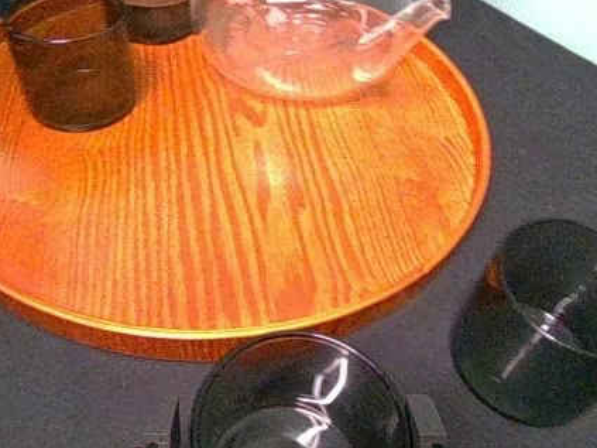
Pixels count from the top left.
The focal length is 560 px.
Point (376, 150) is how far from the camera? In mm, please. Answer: 334 mm
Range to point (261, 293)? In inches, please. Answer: 10.1 in
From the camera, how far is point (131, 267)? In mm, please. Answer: 258 mm
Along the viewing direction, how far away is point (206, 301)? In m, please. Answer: 0.250 m
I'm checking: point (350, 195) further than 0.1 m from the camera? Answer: yes
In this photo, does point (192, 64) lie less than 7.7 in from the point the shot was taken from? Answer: no
